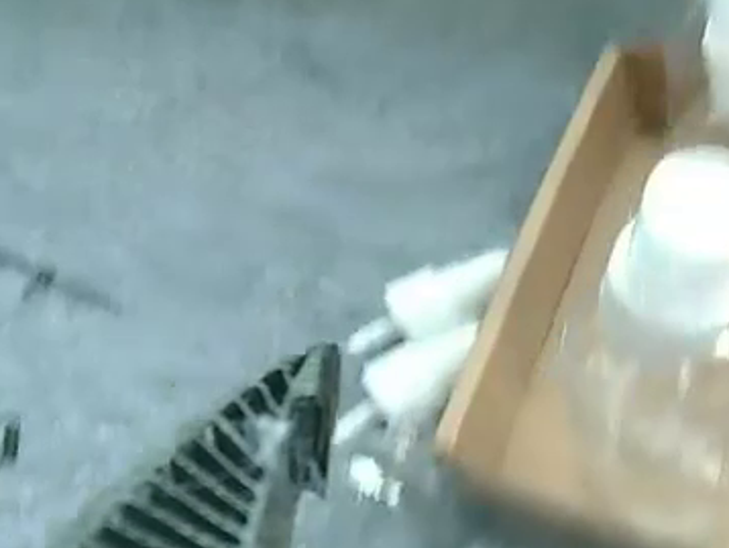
Operator: For this image, determine the depth of pixel (379,92).
Robot: 358 mm
Operator: Is pixel (377,19) or pixel (304,308) the nearer one?
Robot: pixel (304,308)
Operator: From where this photo was taken, how far away is pixel (163,422)?
Robot: 310 mm
Operator: Between pixel (548,510) and pixel (233,182), what's closest to the camera?
Robot: pixel (548,510)
Operator: I'd like the distance from the camera to pixel (506,294).
Robot: 248 mm
